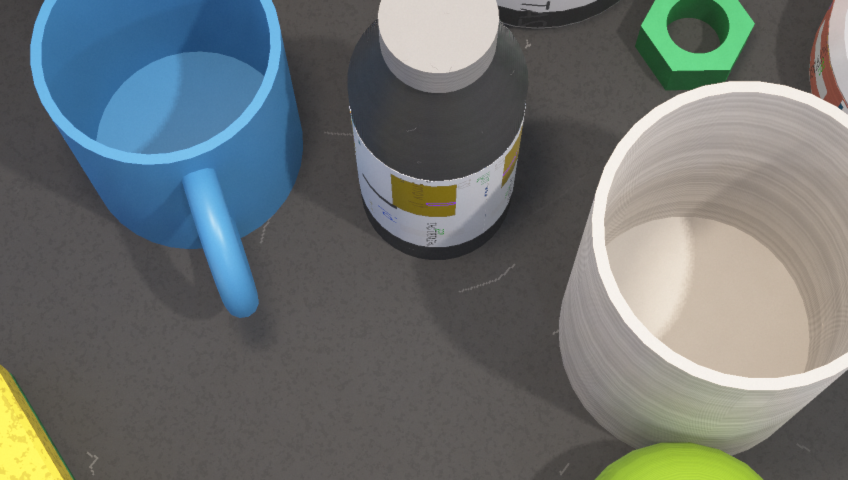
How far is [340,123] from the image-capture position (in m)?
0.531

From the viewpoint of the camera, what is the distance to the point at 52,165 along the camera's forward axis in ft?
1.731

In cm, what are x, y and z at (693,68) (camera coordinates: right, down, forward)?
(8.7, -5.5, 51.8)

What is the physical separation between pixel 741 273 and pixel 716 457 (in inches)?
3.21

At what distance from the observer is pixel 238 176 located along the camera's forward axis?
18.56 inches

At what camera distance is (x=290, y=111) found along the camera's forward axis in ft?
1.595

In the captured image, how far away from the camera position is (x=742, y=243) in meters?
0.515

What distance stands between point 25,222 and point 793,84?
25.7cm

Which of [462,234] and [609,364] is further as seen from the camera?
[462,234]

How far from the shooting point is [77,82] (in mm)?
494

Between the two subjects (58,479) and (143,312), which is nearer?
(58,479)

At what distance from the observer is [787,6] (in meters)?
0.543

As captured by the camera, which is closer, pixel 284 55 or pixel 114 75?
pixel 284 55

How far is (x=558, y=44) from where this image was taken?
1.769 feet

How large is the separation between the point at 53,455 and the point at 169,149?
0.108 meters

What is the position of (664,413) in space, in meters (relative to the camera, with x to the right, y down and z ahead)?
(0.066, 0.048, 0.442)

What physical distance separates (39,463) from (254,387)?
0.073 m
